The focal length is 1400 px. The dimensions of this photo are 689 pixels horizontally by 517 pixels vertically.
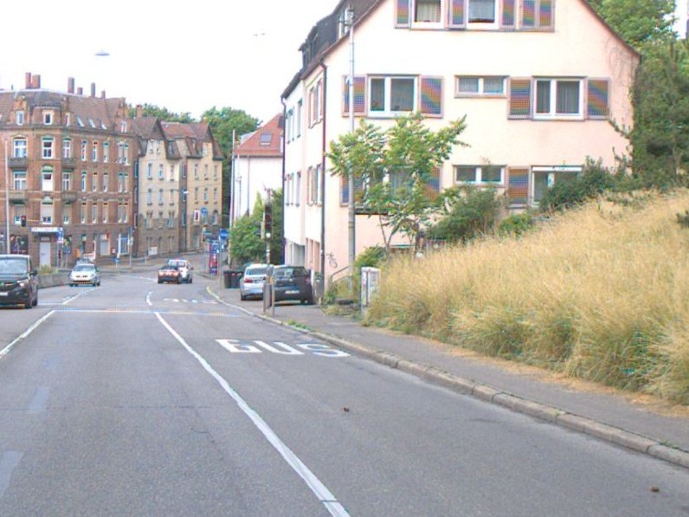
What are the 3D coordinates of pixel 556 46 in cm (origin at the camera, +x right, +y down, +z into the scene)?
(720, -696, 4943)

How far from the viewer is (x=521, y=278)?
24.8 m

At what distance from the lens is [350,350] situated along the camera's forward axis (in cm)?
2671

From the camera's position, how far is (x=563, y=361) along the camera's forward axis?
20.1m

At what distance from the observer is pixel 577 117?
49.6m

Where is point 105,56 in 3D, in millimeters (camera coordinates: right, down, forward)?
(-7293, -5897, 42230)

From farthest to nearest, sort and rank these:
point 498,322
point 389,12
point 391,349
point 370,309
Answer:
point 389,12, point 370,309, point 391,349, point 498,322

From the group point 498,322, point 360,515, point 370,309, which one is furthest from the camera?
point 370,309

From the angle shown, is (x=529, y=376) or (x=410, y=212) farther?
(x=410, y=212)

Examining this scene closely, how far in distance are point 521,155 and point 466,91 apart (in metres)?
2.86

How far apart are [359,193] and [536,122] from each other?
30.3ft

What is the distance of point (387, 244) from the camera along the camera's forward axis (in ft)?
138

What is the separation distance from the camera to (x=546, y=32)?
162 ft

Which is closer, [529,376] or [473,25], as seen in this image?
[529,376]

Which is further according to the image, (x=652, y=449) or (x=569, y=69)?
(x=569, y=69)

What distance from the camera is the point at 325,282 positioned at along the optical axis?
48796 millimetres

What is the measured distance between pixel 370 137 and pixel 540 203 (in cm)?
932

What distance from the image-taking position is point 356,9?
51173 millimetres

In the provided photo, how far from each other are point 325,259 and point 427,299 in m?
19.0

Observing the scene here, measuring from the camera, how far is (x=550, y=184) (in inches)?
1933

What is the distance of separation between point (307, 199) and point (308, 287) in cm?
759

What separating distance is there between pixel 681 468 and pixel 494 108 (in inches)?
1509

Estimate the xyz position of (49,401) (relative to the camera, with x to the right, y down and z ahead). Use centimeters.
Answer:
(-321, 149, 1502)
